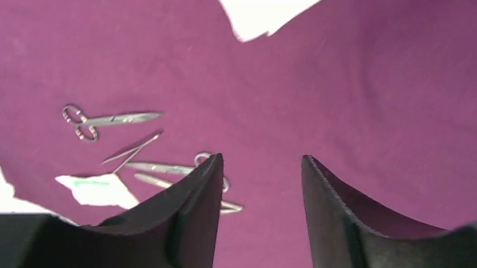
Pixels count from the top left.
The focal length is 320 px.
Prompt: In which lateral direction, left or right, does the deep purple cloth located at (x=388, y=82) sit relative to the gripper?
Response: right

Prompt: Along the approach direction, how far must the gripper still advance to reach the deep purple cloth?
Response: 6.5 cm

